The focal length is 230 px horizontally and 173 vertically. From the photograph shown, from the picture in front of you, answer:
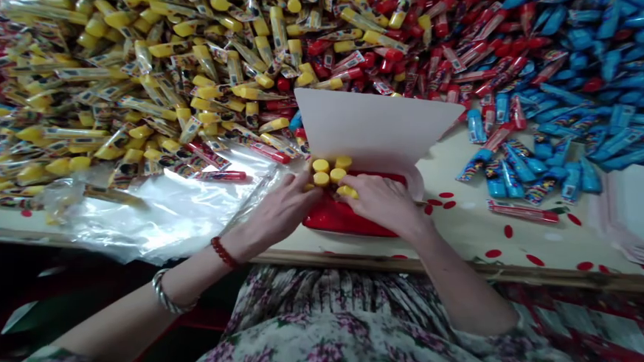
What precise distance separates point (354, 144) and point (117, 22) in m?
0.564

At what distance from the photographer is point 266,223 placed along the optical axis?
0.294m

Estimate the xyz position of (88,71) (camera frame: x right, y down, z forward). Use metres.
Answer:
(-0.468, -0.289, 0.440)

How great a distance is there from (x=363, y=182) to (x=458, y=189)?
0.914ft

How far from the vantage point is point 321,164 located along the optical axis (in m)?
0.391

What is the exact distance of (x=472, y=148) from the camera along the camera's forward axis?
0.500 metres

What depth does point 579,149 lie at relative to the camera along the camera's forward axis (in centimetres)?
46.9

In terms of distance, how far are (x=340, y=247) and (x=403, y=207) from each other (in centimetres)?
21.1

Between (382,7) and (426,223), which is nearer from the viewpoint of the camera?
(426,223)

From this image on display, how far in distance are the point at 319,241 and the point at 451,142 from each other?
399 millimetres

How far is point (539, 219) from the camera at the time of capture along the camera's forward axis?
0.421m

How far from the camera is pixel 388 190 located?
29.9 cm

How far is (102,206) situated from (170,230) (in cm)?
18.6

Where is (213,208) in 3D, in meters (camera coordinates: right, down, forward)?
(-0.210, 0.067, 0.477)

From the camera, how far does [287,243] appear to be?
0.461 meters

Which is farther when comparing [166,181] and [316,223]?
[166,181]

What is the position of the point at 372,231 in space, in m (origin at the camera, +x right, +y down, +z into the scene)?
(0.091, 0.115, 0.432)

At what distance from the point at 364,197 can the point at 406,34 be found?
51.4 centimetres

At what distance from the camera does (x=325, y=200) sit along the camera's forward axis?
0.429m

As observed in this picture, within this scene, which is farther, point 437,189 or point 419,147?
point 437,189

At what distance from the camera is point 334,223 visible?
1.434 ft
